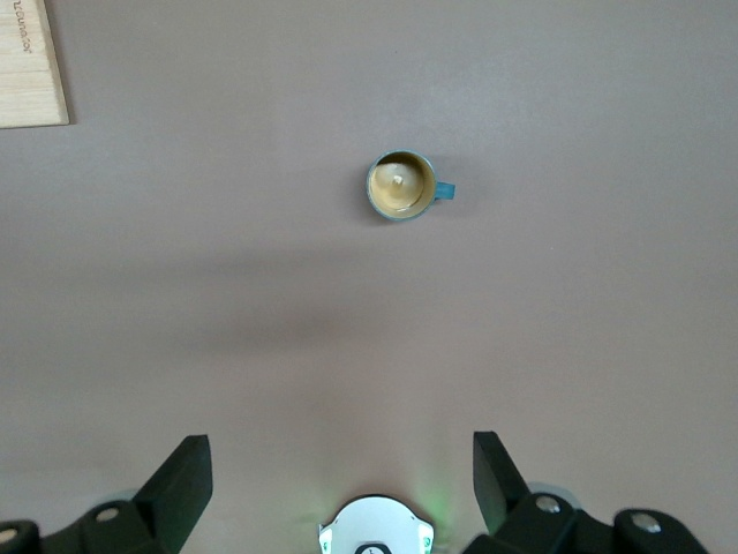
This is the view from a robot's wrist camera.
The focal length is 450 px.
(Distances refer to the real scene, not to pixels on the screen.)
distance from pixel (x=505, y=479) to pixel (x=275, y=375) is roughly 59.0 centimetres
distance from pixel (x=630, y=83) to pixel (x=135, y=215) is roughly 67.9 centimetres
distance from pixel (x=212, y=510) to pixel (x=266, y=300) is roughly 38.2 centimetres
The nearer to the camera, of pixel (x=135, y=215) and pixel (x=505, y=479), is pixel (x=505, y=479).
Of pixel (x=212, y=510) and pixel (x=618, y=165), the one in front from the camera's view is pixel (x=618, y=165).
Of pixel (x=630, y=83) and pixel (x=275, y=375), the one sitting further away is pixel (x=275, y=375).
